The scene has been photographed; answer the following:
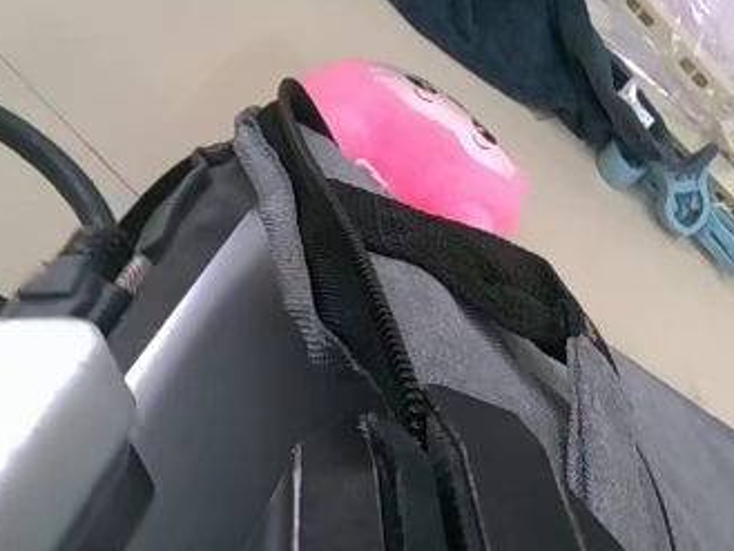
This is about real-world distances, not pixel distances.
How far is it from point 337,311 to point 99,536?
0.04 m

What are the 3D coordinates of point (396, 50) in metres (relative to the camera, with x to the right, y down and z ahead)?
(0.013, -0.110, 0.449)

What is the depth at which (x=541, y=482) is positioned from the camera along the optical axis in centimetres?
7.2

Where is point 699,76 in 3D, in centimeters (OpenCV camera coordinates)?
(18.5, -11.0, 51.9)

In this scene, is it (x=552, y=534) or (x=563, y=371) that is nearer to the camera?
(x=552, y=534)

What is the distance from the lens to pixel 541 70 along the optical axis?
1.571ft

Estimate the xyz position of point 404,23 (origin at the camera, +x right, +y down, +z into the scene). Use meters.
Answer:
(0.018, -0.127, 0.466)

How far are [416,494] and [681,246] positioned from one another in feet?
1.50

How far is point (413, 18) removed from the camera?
468 millimetres

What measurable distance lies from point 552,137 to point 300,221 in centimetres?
37.3

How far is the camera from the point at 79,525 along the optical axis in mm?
85

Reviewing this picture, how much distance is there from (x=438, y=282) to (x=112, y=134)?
0.689ft

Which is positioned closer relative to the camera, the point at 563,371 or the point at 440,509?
the point at 440,509

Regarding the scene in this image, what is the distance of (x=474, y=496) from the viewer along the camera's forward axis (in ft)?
0.23

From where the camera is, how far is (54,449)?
82 mm

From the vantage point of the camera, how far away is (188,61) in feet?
1.19

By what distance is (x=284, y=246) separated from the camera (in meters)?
0.13

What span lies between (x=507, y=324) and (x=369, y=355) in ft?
0.15

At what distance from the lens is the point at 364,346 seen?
10.9 cm

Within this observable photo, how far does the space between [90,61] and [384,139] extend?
0.379ft
